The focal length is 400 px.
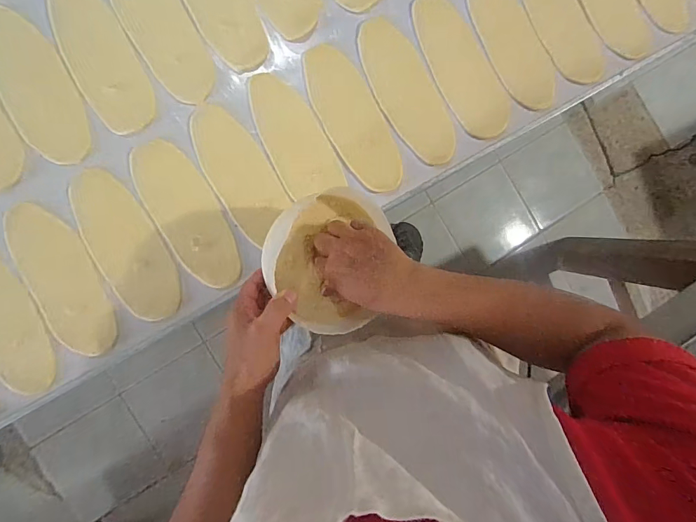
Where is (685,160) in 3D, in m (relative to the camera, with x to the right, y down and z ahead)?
(1.394, -0.415, 1.535)

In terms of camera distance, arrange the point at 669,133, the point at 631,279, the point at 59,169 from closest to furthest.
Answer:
the point at 59,169, the point at 631,279, the point at 669,133

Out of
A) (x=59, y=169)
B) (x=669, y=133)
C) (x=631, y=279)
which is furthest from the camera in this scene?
(x=669, y=133)

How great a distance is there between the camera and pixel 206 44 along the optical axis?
578 millimetres

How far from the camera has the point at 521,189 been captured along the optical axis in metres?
1.50

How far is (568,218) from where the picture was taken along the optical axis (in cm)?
145.8

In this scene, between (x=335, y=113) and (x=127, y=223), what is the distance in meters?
0.33

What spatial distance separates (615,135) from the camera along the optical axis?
4.879 ft

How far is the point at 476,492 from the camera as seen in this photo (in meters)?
0.23

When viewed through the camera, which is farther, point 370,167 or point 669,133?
point 669,133

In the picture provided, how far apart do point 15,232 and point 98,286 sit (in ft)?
0.43

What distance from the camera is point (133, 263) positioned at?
589 millimetres

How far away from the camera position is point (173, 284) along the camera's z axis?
0.59m

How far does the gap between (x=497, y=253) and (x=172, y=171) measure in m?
1.25

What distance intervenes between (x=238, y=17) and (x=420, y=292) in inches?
19.39

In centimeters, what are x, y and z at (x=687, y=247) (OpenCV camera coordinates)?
(94.6, -3.7, 104.1)

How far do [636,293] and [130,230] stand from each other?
4.470 feet

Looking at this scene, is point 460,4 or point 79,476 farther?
point 79,476

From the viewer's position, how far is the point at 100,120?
0.58 meters

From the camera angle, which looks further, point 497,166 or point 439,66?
point 497,166

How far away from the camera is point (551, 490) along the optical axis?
0.725 feet

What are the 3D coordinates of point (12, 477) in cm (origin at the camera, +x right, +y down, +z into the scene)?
(-110.5, 71.4, 143.9)

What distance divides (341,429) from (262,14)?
0.58 metres
